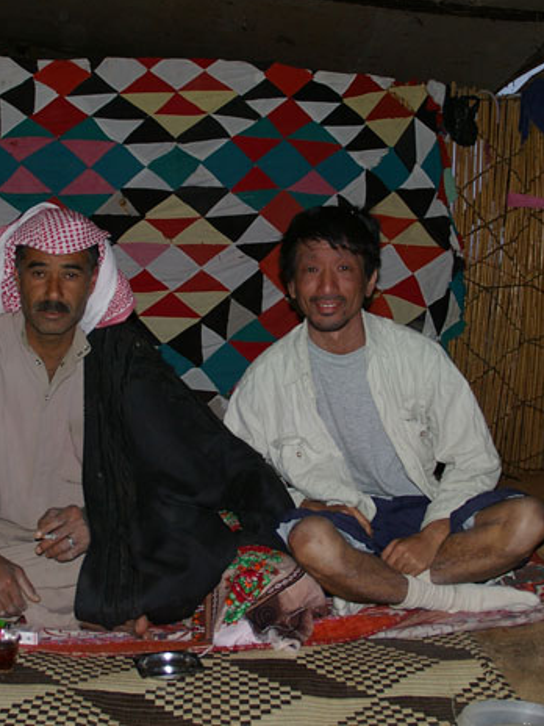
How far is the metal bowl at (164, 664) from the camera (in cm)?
214.1
